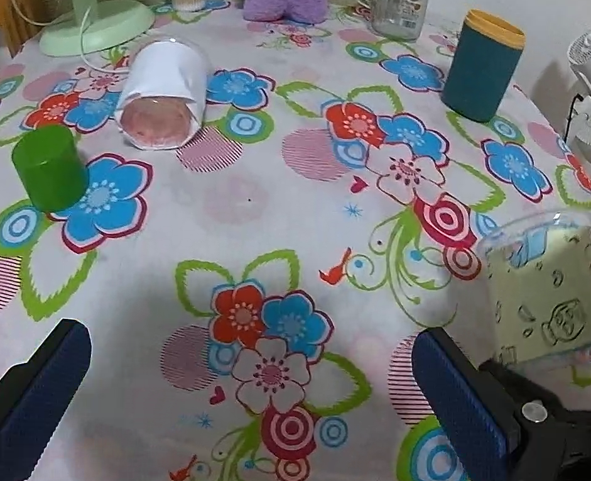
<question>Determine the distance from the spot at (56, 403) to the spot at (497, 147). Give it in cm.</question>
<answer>40.6 centimetres</answer>
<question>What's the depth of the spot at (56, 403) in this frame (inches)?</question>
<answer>3.2 inches</answer>
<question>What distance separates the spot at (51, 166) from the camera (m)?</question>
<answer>0.222 metres</answer>
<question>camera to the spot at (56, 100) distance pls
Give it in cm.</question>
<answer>33.5 centimetres</answer>
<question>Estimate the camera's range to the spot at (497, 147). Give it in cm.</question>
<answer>35.1 centimetres</answer>
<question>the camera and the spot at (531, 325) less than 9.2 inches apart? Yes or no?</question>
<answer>Yes</answer>
